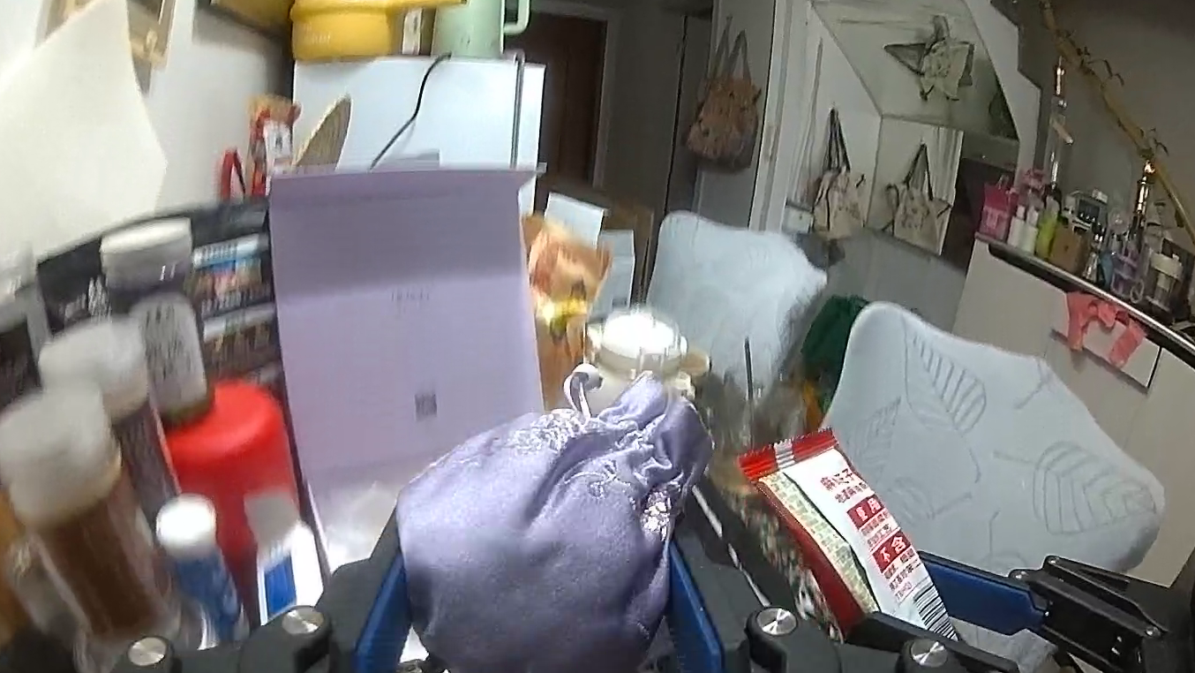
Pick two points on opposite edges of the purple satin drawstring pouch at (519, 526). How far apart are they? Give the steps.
Actual span ≈ 5.3 cm
Opposite edges: (402, 492), (668, 571)
Span in the image = √((668 - 402)² + (571 - 492)²) = 277 px
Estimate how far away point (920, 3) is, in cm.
155.0
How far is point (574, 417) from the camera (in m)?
0.107
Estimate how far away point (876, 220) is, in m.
2.049
